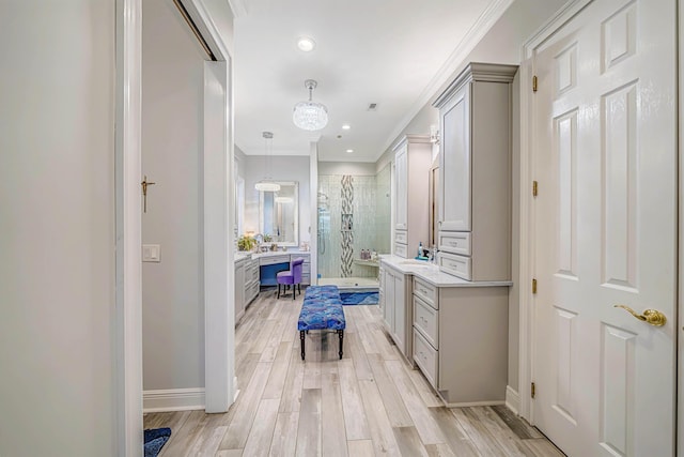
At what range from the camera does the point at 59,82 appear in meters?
0.67

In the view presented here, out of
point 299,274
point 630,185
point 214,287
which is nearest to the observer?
point 630,185

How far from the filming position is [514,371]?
2023 millimetres

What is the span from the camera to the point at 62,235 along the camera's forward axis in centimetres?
69

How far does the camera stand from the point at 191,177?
2.09 m

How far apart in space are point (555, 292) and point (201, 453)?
88.6 inches

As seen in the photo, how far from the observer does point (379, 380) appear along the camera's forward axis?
246cm

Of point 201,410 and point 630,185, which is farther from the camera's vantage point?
point 201,410

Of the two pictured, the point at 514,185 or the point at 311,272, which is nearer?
the point at 514,185

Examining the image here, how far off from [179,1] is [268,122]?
3.34m

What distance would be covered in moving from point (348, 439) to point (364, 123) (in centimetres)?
427

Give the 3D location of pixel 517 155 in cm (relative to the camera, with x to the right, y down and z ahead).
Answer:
(122, -51, 202)

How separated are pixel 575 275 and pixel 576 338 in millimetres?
337

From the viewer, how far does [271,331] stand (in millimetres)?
3641

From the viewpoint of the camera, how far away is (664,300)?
115 centimetres

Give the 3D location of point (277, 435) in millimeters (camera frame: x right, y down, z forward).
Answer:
(-401, 1280, 1800)

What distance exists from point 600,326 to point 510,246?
76 centimetres

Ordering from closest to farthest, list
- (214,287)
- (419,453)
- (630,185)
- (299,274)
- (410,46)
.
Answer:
(630,185), (419,453), (214,287), (410,46), (299,274)

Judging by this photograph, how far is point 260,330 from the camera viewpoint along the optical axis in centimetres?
368

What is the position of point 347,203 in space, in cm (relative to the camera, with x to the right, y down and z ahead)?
(14, -58, 689)

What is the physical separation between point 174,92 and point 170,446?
7.54 ft

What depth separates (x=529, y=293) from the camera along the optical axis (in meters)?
1.91

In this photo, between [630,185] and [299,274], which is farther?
[299,274]
